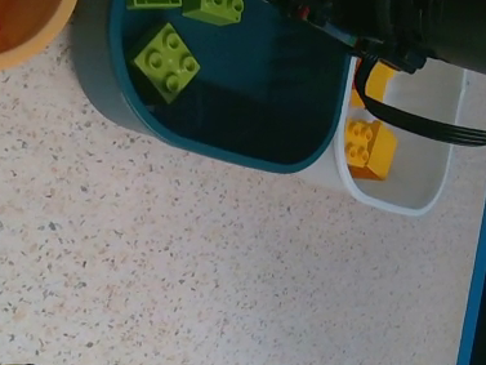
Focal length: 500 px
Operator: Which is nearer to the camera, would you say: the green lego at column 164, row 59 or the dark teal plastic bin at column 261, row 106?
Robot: the green lego
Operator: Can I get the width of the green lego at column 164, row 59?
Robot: about 1.3 inches
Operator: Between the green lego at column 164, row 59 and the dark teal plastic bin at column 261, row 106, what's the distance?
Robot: about 3.3 inches
